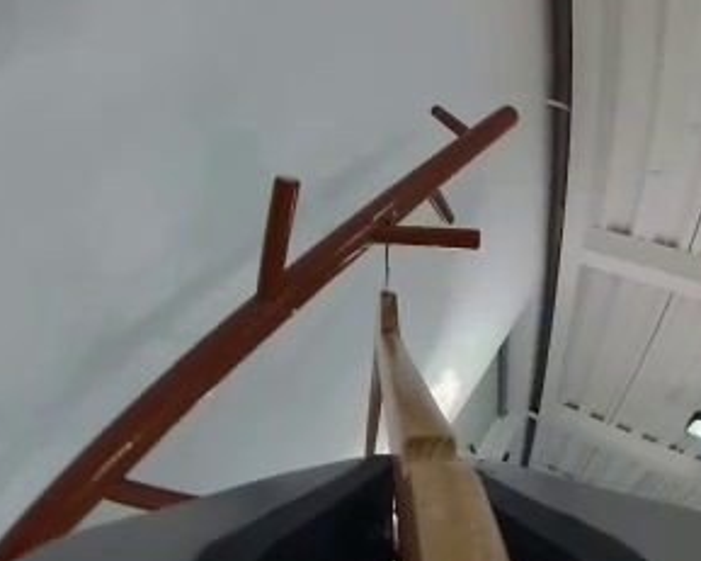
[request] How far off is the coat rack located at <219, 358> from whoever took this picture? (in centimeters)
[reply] 24.8 centimeters or so.
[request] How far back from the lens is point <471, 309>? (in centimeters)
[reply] Approximately 120.6 centimeters.
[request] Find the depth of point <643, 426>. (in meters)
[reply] About 2.134 meters from the camera.
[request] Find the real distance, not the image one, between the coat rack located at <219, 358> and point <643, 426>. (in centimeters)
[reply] Looks like 314.6 centimeters.
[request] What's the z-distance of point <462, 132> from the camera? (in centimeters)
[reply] Point <462, 132> sits about 43.0 centimeters away.
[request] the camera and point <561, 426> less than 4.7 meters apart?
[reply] Yes
